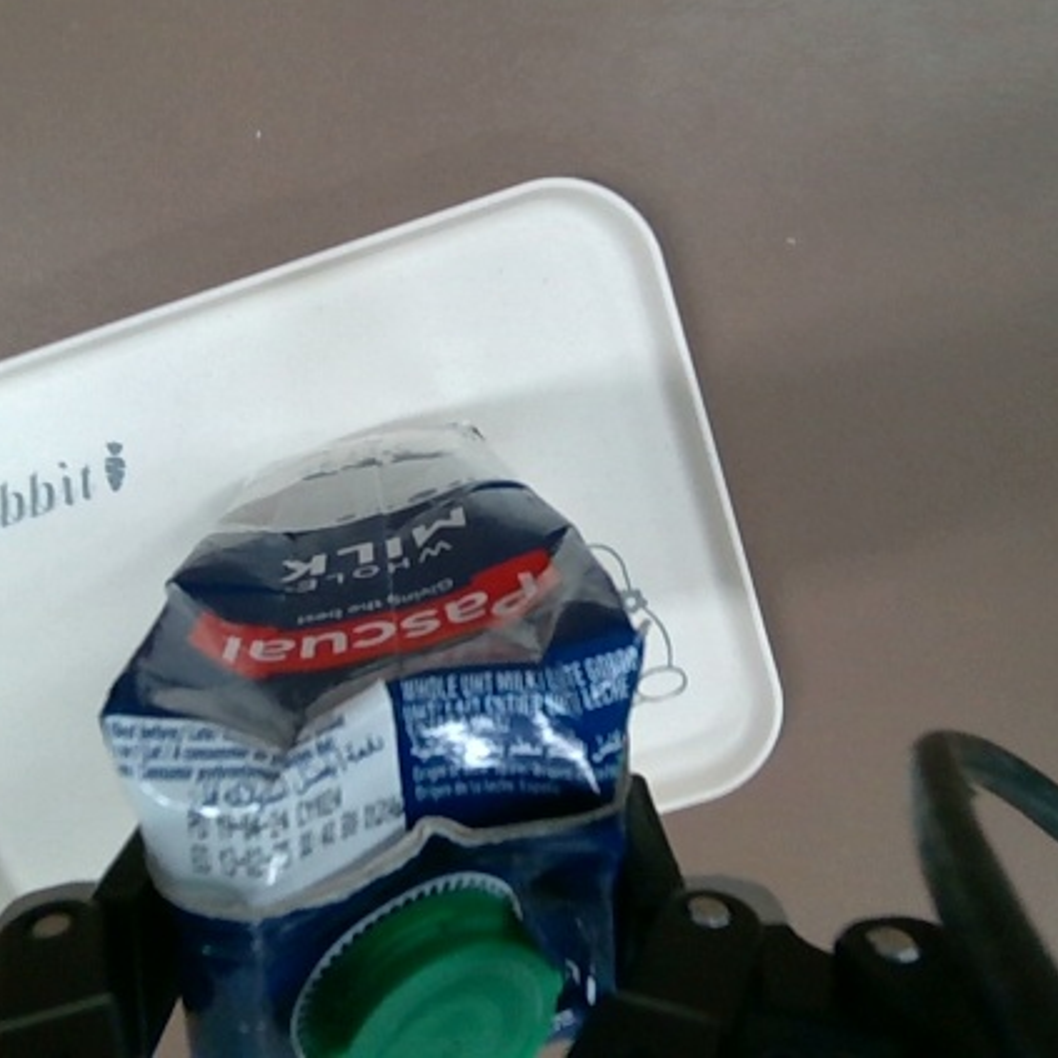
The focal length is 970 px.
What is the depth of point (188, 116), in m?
0.30
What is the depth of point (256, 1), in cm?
29.7
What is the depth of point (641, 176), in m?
0.31
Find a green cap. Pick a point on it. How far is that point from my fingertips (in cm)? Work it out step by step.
Where the fingertips would meet: pixel (405, 814), depth ≈ 16.4 cm
Green cap: pixel (441, 996), depth ≈ 10.7 cm
Forward = object depth - fingertip depth = 10.7 - 16.4 = -5.7 cm
Right of the fingertips ≈ 0.8 cm
Down from the fingertips ≈ 0.0 cm
Straight-line distance = √(forward² + right² + down²) = √((-5.7)² + 0.8² + 0.0²) = 5.8 cm
